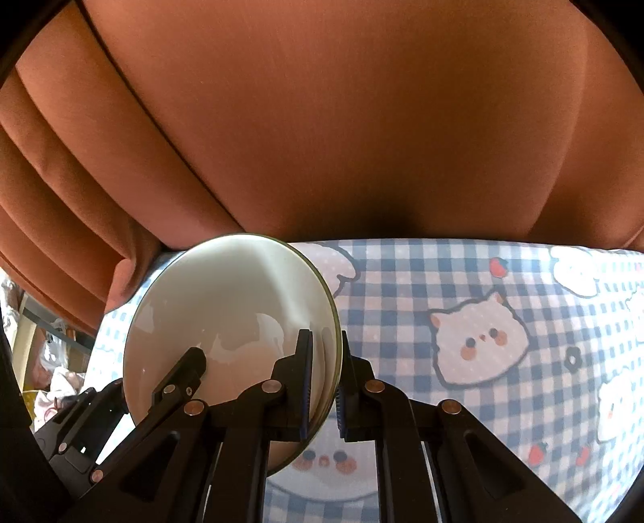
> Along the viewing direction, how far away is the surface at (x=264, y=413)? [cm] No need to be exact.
7 centimetres
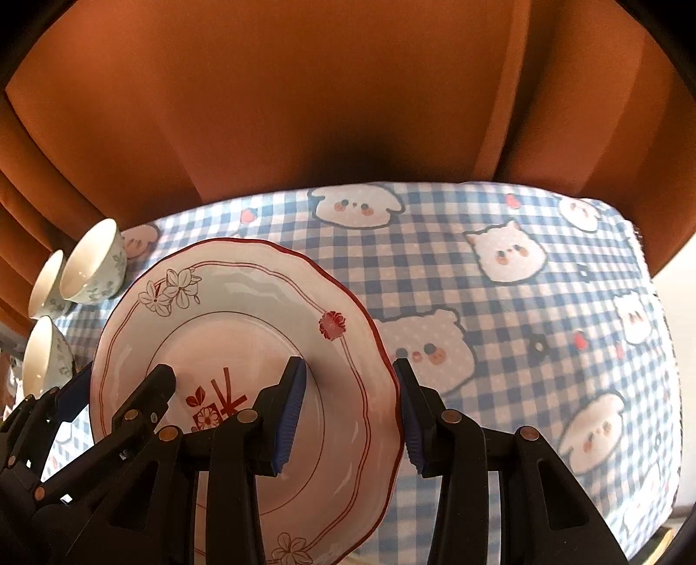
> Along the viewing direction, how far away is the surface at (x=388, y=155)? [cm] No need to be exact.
28 centimetres
